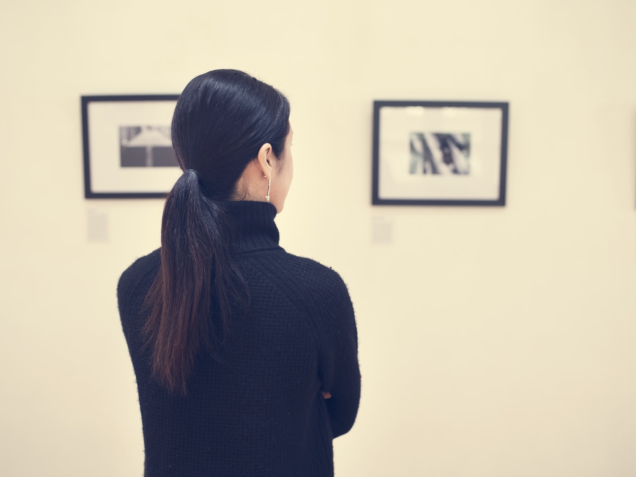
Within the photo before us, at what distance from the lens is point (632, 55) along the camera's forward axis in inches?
68.2

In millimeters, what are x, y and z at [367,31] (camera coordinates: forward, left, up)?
(1700, -196, 823)

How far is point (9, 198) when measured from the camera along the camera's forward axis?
5.67ft

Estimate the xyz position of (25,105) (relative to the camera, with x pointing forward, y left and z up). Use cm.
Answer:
(171, 120, 55)

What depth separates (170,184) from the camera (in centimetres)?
172

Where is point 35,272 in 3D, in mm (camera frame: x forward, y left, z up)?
(1750, 1190, -145)

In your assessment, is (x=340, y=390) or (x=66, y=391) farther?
(x=66, y=391)

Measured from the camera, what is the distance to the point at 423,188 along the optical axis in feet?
5.68

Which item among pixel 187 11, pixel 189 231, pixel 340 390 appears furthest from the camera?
pixel 187 11

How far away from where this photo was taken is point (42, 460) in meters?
1.79

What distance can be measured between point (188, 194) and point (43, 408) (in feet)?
5.46

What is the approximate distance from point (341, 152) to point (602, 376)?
143cm

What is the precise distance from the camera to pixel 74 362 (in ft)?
5.83

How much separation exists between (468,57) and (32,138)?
180 cm

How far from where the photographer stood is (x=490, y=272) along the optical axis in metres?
1.77

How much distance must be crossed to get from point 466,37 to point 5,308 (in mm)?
2205

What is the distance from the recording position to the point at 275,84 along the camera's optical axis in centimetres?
171

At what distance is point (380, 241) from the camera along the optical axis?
175 cm

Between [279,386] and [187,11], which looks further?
[187,11]

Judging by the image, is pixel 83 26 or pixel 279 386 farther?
pixel 83 26

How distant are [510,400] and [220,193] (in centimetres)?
162

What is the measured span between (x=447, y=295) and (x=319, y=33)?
1.18 m

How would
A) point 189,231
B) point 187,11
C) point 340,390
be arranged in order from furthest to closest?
point 187,11 > point 340,390 > point 189,231
